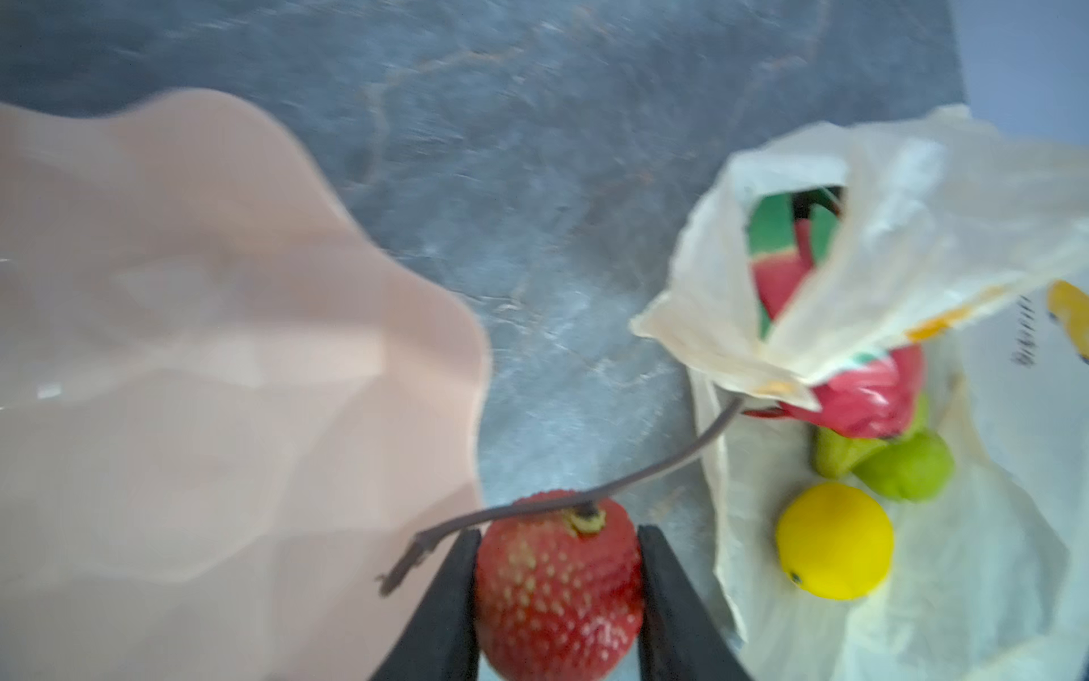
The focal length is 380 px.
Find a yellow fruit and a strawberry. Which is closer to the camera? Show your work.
Yellow fruit: at (834, 530), depth: about 26.4 cm
Strawberry: at (557, 563), depth: about 7.1 cm
Compare the depths: 7.1 < 26.4
Closer: strawberry
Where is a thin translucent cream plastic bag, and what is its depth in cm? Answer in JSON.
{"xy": [966, 206], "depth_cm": 12.9}
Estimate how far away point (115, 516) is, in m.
0.16
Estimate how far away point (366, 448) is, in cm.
18.1
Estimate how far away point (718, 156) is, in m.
0.28
